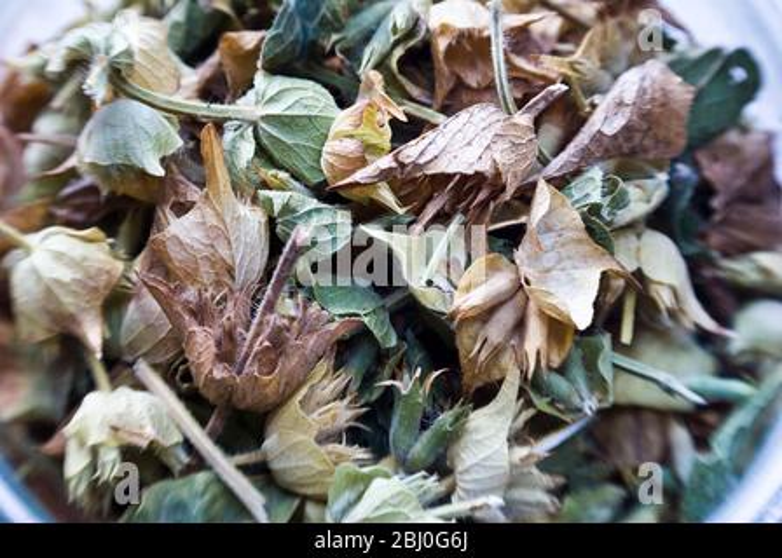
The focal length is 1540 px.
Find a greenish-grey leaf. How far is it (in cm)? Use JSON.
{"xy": [206, 503], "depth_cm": 12.5}
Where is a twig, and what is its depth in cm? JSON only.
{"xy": [205, 443], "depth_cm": 12.5}
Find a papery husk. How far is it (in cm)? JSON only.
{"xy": [226, 342], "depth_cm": 12.5}
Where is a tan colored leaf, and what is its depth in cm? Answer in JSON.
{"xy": [461, 163], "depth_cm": 12.8}
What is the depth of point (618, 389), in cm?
13.6
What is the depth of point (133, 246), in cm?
13.8
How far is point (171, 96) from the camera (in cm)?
13.7
